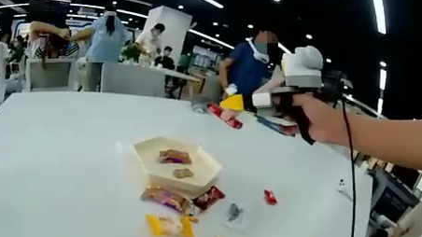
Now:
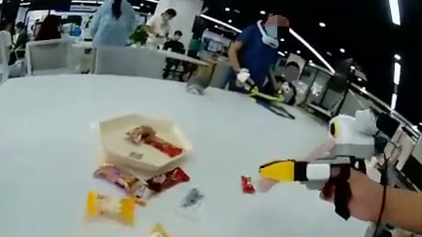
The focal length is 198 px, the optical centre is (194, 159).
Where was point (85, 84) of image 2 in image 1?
[96, 103]
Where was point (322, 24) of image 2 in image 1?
[309, 36]
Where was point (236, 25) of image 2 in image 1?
[223, 39]
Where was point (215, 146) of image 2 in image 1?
[235, 164]
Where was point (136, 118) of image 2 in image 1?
[162, 140]
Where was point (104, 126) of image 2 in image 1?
[137, 149]
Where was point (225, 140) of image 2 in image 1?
[241, 158]
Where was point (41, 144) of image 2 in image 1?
[73, 166]
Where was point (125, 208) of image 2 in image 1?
[185, 227]
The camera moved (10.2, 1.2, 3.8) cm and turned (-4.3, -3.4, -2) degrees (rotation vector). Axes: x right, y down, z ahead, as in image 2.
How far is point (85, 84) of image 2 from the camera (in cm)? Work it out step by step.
Same point in image 1: (96, 103)
Lens distortion: too large to triangulate
Depth ~ 70.4 cm
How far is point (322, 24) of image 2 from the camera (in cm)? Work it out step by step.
Same point in image 1: (309, 36)
Lens distortion: too large to triangulate
Depth ~ 315.1 cm
